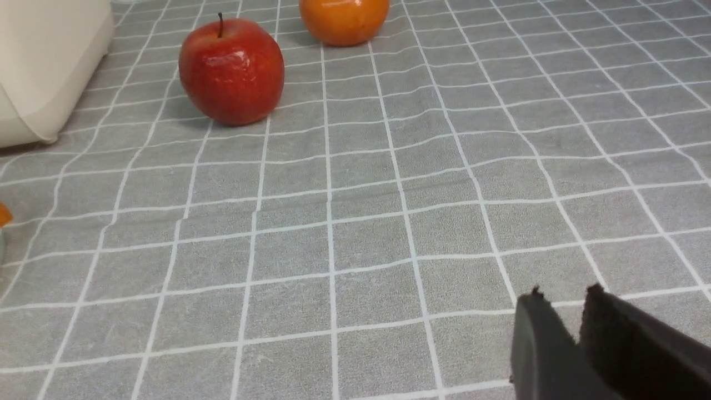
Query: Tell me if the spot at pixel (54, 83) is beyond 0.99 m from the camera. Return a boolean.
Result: false
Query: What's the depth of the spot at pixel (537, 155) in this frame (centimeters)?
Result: 35.5
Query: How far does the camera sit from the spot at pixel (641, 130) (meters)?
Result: 0.365
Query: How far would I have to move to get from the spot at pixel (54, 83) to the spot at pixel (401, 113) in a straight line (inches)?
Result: 11.0
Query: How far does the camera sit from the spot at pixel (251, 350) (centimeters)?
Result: 26.0
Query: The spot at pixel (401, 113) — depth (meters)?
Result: 0.415
